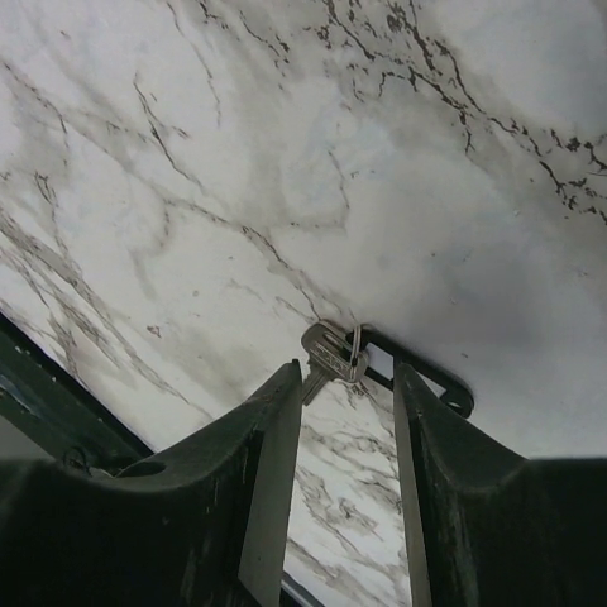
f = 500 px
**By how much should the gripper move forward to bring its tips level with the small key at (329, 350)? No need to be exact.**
2 cm along the approach axis.

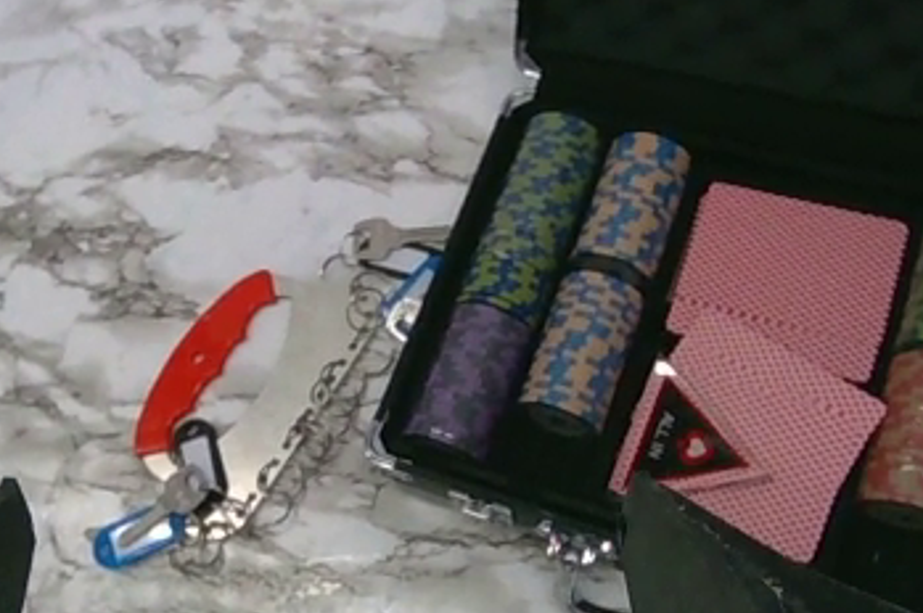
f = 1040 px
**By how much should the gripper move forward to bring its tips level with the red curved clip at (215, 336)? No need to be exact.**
28 cm along the approach axis.

